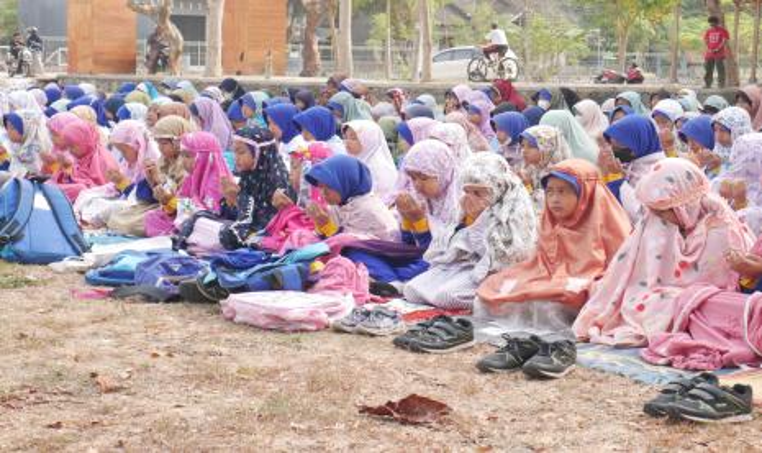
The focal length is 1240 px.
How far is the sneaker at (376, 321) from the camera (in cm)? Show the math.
Edge pixels: (356, 326), (404, 323)
True size parallel to the image plane ~ 22.6 cm
Apparent size = sqrt((404 - 356)**2 + (326 - 323)**2) = 48 px
Depth = focal length * true size / apparent size = 1240 * 22.6 / 48 = 583.8 cm
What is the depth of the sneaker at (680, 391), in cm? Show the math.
Edge pixels: (651, 416), (710, 372)
True size parallel to the image plane ~ 26.1 cm
Apparent size = sqrt((710 - 651)**2 + (416 - 372)**2) = 74 px
Depth = focal length * true size / apparent size = 1240 * 26.1 / 74 = 437.4 cm
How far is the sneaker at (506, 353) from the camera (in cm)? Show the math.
Edge pixels: (488, 372), (534, 335)
True size parallel to the image plane ~ 24.6 cm
Apparent size = sqrt((534 - 488)**2 + (372 - 335)**2) = 59 px
Depth = focal length * true size / apparent size = 1240 * 24.6 / 59 = 517.0 cm
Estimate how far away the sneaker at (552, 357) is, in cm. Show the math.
Edge pixels: (524, 361), (576, 361)
True size parallel to the image plane ~ 20.7 cm
Apparent size = 576 - 524 = 52 px
Depth = focal length * true size / apparent size = 1240 * 20.7 / 52 = 493.6 cm
